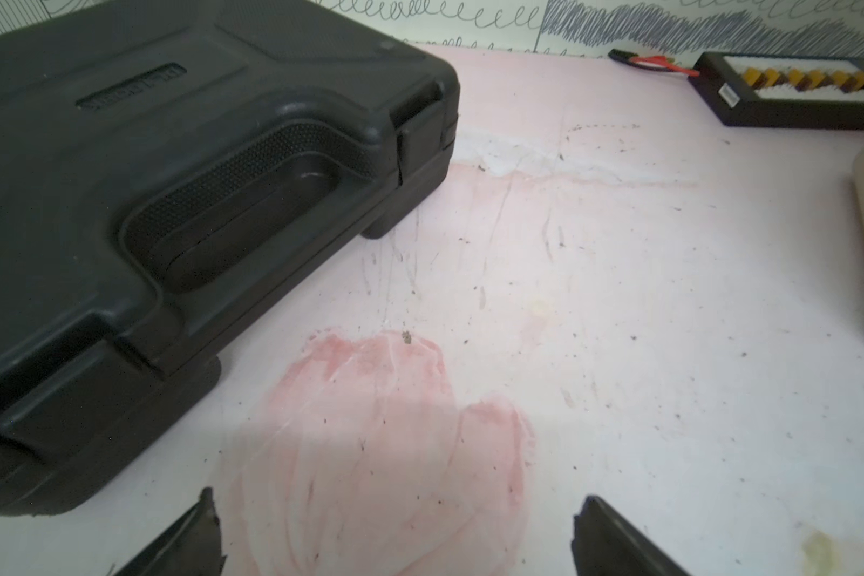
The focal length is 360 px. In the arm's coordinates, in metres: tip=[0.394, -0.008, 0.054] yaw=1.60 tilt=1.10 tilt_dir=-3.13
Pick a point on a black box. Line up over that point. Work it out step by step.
Black box: pixel (796, 114)
Where the gripper would land: (395, 539)
Error right in the picture ≈ 0.288 m
Error up in the picture ≈ 0.250 m
Picture right, in the arm's axes = (cos(yaw), sin(yaw)) = (cos(1.60), sin(1.60)) = (-0.029, 1.000)
Picture up, in the arm's axes = (-sin(yaw), cos(yaw)) = (-1.000, -0.029)
Move = error right × picture right + error up × picture up = 0.288 × (-0.029, 1.000) + 0.250 × (-1.000, -0.029) = (-0.258, 0.281) m
Goal = tip + move = (0.394, -0.008) + (-0.258, 0.281) = (0.136, 0.273) m
Distance to move = √((-0.258)² + 0.281²) = 0.381 m
Already lined up (within 0.02 m)? 0.381 ≥ 0.02, so no
